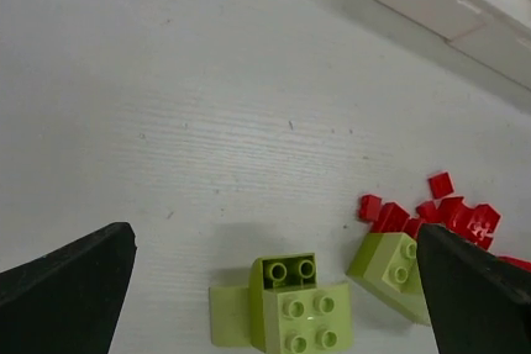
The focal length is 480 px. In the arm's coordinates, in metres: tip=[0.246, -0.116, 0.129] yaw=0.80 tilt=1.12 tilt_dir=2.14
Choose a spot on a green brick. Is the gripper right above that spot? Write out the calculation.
Green brick: at (384, 267)
Going straight down, the gripper lands at: (190, 247)
Offset right in the picture ≈ 0.102 m
Offset up in the picture ≈ -0.011 m
Picture right, in the arm's axes = (cos(yaw), sin(yaw)) = (cos(0.80), sin(0.80)) = (0.697, 0.717)
Picture up, in the arm's axes = (-sin(yaw), cos(yaw)) = (-0.717, 0.697)
Move = offset right × picture right + offset up × picture up = 0.102 × (0.697, 0.717) + (-0.011) × (-0.717, 0.697) = (0.079, 0.065) m
New position = tip + move = (0.246, -0.116) + (0.079, 0.065) = (0.325, -0.051) m
Length of the move = √(0.079² + 0.065²) = 0.102 m
Lined up (within 0.02 m)? 0.102 ≥ 0.02, so no
